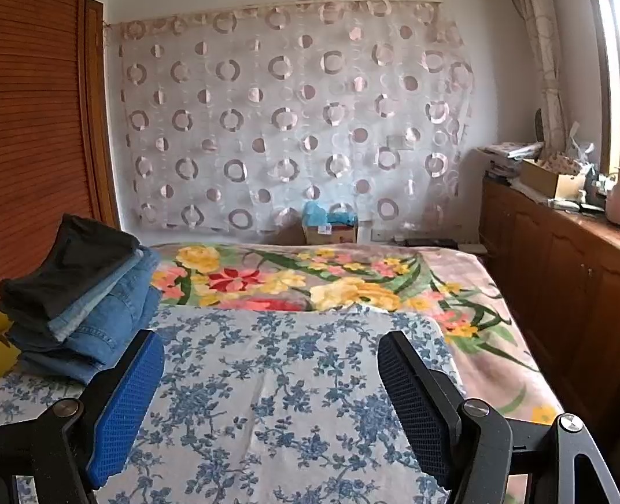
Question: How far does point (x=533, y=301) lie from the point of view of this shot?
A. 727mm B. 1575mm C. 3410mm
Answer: B

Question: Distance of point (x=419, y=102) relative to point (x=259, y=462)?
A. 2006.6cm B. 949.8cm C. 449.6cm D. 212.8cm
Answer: D

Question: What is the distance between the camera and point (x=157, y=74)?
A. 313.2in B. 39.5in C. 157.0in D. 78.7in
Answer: D

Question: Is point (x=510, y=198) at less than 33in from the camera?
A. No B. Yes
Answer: A

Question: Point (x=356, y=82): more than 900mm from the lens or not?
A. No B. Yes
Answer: B

